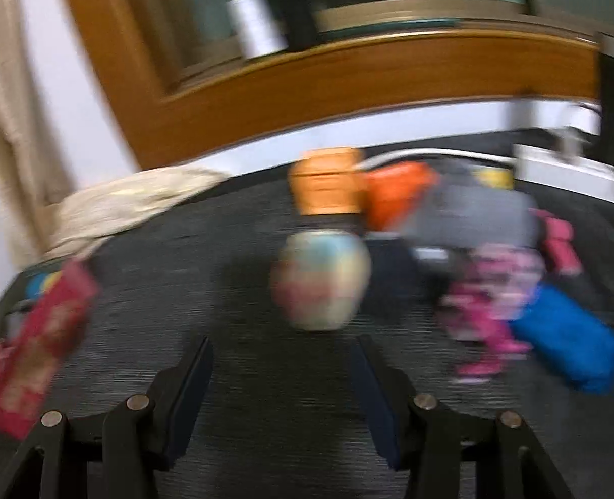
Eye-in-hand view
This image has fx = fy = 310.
is the point at column 266, row 324 nearer to camera compared to the point at column 69, row 266 yes
Checking: how far is the point at column 415, row 54 from my camera right now in inches? approximately 14.0 inches
Judging from the image, how far is the point at column 192, row 455 from the point at column 69, row 266 in inches? approximately 10.9 inches
